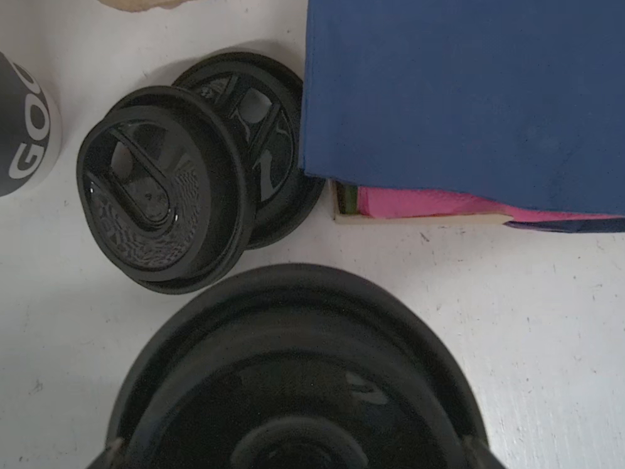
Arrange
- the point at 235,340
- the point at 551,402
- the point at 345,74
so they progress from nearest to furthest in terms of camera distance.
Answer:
the point at 235,340, the point at 345,74, the point at 551,402

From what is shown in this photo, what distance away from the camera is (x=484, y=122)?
0.486 feet

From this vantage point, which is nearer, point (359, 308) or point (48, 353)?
point (359, 308)

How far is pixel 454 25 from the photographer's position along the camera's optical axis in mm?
147

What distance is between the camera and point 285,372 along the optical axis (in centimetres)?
8.7

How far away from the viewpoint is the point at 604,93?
15.1cm

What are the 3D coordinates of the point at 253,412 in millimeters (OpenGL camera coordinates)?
(-12, -34, -87)

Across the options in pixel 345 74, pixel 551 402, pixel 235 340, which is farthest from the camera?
pixel 551 402

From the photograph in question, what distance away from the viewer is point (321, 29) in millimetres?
144

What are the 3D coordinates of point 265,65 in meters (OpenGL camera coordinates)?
(-0.021, 0.073, -0.191)

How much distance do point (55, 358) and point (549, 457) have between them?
0.242 meters

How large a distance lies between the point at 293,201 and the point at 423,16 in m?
0.086

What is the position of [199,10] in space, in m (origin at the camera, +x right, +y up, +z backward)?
(-0.057, 0.106, -0.206)

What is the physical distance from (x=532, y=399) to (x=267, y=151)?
15.7cm

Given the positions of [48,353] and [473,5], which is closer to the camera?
[473,5]

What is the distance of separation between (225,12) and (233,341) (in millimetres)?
174

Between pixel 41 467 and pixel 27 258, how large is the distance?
10.3cm

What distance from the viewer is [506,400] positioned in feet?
0.655

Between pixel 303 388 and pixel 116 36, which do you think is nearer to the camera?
pixel 303 388

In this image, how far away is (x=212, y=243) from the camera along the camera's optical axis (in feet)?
0.584

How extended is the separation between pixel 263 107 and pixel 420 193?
0.265 ft

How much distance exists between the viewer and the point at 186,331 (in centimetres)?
9.8

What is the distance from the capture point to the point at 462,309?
0.658 feet
